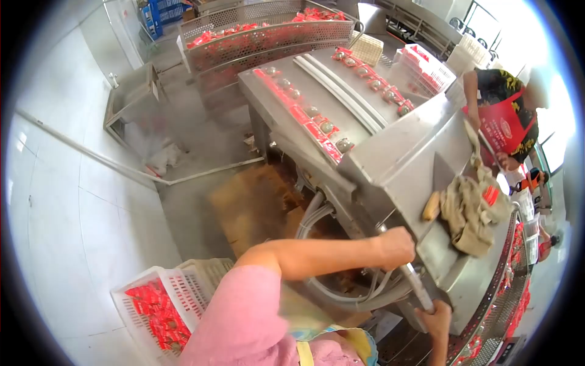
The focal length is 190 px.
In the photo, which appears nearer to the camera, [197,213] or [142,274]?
[142,274]

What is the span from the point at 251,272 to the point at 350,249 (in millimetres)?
159

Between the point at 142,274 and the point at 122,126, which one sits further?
the point at 122,126

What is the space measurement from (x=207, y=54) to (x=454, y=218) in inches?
45.40

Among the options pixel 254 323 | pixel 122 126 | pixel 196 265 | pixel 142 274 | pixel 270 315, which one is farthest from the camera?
pixel 122 126

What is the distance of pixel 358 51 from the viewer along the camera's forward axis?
6.858ft

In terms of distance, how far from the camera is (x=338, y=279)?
1161 millimetres

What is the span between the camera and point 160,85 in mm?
1145

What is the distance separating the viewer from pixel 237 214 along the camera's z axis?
1.23 m

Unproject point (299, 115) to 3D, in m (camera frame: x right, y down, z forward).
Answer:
(0.022, -0.223, 0.642)

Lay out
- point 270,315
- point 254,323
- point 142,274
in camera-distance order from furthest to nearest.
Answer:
point 142,274, point 270,315, point 254,323

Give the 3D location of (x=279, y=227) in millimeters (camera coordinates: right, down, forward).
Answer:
(-102, 353, 1302)

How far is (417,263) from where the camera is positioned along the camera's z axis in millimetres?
356

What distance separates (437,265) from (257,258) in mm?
421

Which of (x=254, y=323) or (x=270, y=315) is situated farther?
(x=270, y=315)

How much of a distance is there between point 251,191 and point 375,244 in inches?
43.80

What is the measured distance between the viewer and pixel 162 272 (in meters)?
0.42

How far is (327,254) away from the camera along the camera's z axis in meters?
0.27

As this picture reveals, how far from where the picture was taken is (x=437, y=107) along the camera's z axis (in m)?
0.55

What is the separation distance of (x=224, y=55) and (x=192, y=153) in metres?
0.91

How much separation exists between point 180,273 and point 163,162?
3.647ft

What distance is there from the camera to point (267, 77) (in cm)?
72.2

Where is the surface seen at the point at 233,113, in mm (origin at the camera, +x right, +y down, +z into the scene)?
(-482, -521, 1393)
